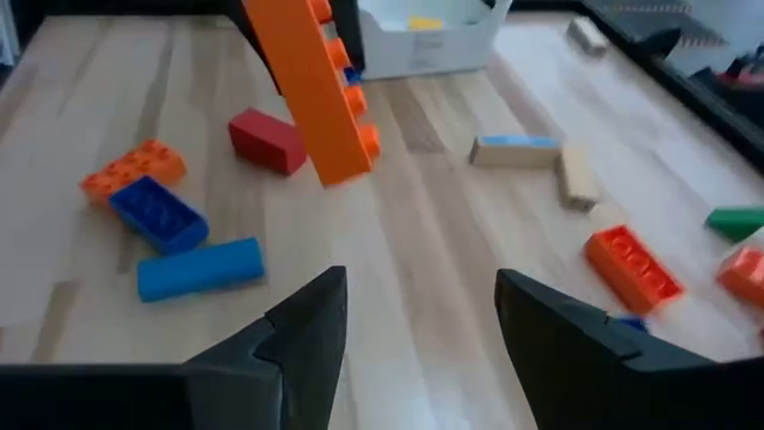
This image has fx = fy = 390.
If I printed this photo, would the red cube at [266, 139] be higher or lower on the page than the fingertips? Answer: higher
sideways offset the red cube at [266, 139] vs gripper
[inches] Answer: left by 4.3 inches
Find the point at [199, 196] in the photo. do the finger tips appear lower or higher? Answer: lower
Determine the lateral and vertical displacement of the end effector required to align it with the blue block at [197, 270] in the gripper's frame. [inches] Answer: left by 5.3 inches, down by 2.5 inches
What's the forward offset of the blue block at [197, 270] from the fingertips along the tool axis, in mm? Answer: about 124 millimetres
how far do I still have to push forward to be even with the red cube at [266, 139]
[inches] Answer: about 8.5 inches
